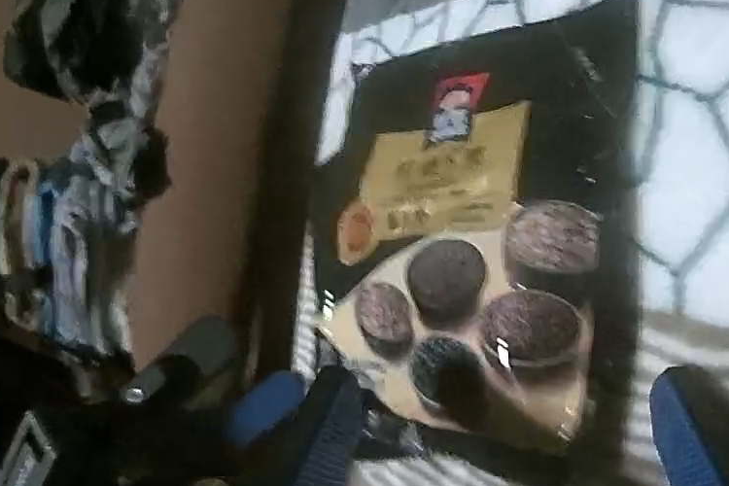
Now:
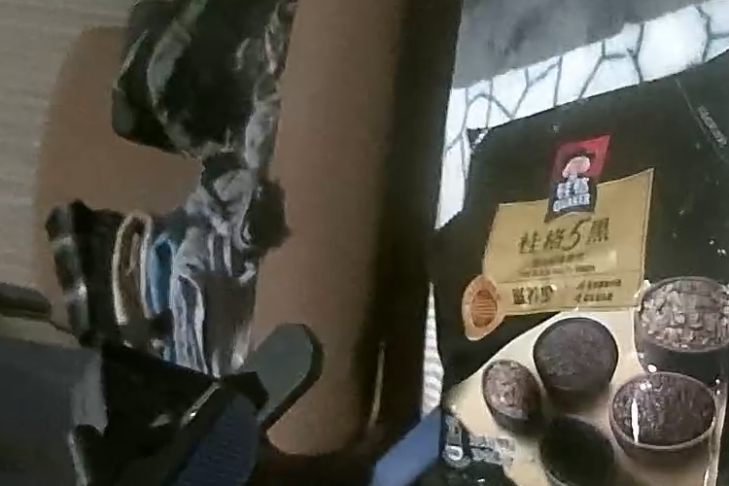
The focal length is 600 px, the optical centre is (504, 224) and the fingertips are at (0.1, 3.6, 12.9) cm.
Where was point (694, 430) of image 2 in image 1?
[559, 346]
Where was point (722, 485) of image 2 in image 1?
[588, 403]
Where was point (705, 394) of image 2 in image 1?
[569, 312]
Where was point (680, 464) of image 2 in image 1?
[547, 379]
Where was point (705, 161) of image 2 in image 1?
[578, 97]
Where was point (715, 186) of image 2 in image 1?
[586, 119]
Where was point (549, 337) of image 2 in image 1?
[421, 258]
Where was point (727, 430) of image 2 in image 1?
[593, 354]
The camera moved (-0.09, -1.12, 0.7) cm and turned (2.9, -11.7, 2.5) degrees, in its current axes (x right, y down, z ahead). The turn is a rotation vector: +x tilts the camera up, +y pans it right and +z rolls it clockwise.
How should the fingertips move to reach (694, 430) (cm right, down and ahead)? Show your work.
In image 1: (559, 346)
Lens distortion: too large to triangulate
Depth ≈ 11.8 cm
Right of the camera ≈ 4.0 cm
Down from the camera ≈ 4.4 cm
From the fingertips = (right, down, depth) - fingertips = (4.0, 4.4, 11.8) - (0.1, 3.6, 12.9) = (3.9, 0.8, -1.1) cm
Is that point where the fingertips would close? maybe
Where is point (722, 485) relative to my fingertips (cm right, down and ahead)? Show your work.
In image 1: (588, 403)
Lens distortion: too large to triangulate
Depth ≈ 11.2 cm
Right of the camera ≈ 4.6 cm
Down from the camera ≈ 5.5 cm
From the fingertips = (right, down, depth) - fingertips = (4.6, 5.5, 11.2) - (0.1, 3.6, 12.9) = (4.5, 1.9, -1.7) cm
Is that point where the fingertips would close? maybe
